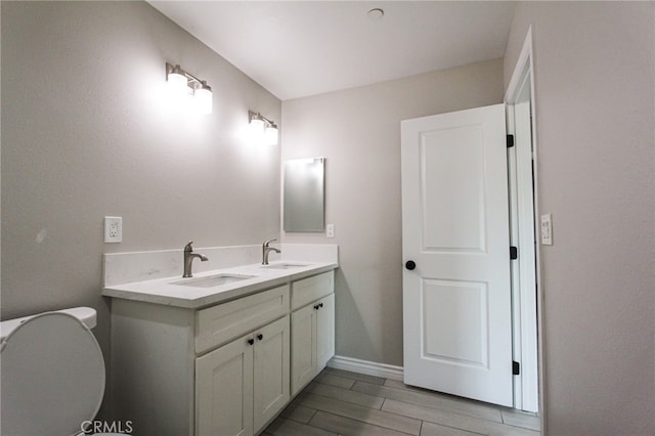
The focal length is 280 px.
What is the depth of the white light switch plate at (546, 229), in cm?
114.2
